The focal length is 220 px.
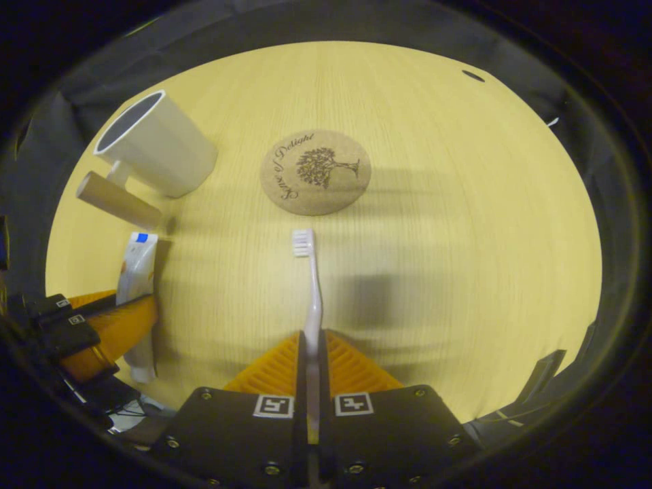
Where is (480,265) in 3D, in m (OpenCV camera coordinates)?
(0.114, 0.017, 0.130)

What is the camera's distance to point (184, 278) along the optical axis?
133 millimetres

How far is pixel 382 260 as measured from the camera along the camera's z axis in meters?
0.134

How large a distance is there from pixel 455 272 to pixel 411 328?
0.171 feet

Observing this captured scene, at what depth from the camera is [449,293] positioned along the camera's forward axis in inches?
4.98

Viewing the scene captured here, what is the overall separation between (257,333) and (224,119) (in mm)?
224

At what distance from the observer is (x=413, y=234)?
0.448 feet

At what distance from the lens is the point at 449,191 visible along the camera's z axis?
0.471ft

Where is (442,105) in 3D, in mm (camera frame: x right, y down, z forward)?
(135, -178, 171)

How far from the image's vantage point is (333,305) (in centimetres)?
12.9

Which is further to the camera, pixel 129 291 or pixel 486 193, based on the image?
pixel 486 193

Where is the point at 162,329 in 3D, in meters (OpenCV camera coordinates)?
(-0.129, 0.076, 0.124)

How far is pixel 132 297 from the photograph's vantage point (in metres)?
0.102

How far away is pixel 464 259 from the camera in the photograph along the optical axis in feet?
0.431

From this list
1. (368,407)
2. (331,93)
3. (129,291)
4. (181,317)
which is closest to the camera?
(368,407)

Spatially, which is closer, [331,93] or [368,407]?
[368,407]

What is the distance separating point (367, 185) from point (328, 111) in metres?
0.098

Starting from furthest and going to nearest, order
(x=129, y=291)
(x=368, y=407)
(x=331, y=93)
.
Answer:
(x=331, y=93) > (x=129, y=291) > (x=368, y=407)

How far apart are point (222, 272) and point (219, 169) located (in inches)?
3.74

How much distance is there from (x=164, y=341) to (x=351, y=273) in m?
0.159

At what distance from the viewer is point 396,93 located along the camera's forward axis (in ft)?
0.575

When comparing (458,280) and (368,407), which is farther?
(458,280)

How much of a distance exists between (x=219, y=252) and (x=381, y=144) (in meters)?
0.154
